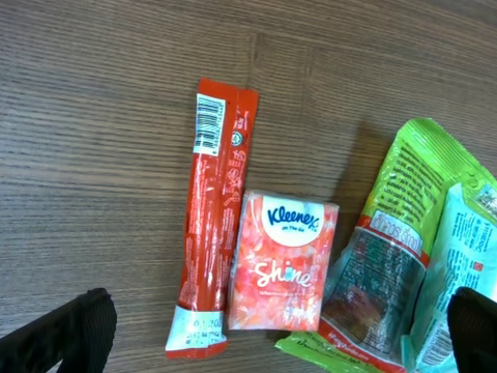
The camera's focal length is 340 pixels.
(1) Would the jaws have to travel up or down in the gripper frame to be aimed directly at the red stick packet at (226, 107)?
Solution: up
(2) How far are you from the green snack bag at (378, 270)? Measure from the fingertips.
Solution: 12.7 cm
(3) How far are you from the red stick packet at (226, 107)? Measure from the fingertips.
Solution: 12.4 cm
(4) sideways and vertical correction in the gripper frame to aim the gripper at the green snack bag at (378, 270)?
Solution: 5.9 cm right / 6.5 cm down
